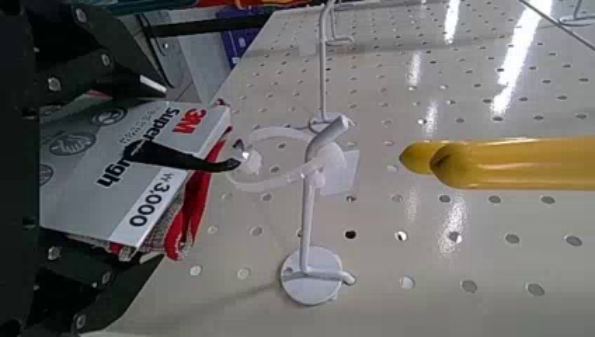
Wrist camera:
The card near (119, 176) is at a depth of 4.1 in.
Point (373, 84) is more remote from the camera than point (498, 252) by 6.0 in.
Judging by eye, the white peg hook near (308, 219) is 4.9 in from the camera.
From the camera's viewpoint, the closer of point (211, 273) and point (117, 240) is point (117, 240).
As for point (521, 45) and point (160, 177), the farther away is point (521, 45).
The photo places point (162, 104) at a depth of 5.3 in.
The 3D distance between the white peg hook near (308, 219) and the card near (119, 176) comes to 2.8 in.
